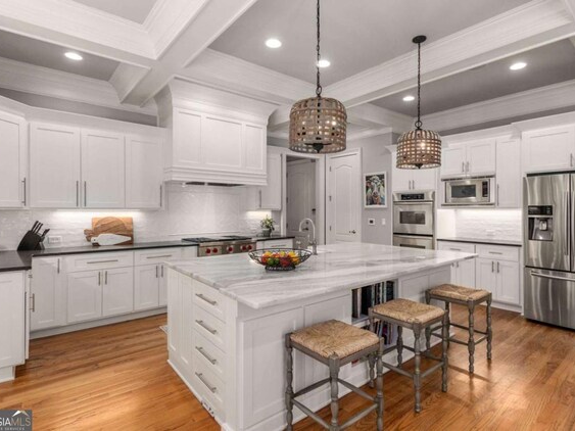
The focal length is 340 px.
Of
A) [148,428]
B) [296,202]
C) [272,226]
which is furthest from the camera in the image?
[296,202]

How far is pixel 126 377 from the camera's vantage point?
276 cm

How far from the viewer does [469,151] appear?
4.77 metres

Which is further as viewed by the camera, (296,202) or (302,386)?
(296,202)

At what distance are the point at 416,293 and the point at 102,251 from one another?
3.29 m

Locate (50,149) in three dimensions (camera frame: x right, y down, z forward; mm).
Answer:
(-2573, -716, 3794)

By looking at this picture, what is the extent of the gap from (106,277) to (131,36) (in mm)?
2501

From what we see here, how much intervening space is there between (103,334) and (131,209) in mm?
1509

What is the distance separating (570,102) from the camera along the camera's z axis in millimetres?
4259

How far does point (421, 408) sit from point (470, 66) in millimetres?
3043

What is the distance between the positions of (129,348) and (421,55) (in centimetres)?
410

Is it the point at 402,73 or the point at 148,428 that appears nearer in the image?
the point at 148,428

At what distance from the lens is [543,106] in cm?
450

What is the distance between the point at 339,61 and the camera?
381cm

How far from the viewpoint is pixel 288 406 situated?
2.00 m

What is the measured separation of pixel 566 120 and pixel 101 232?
5.60 metres

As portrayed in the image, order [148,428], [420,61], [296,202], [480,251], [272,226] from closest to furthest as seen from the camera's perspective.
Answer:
[148,428]
[420,61]
[480,251]
[272,226]
[296,202]

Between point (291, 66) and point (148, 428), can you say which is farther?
point (291, 66)

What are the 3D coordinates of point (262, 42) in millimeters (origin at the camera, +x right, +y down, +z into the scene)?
(-239, -1703, 3385)

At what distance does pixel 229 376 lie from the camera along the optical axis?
6.39 feet

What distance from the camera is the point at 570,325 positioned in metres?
3.71

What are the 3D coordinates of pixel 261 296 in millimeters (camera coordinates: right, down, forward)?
(-128, 409, 1734)

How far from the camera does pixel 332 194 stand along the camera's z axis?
6.68 metres
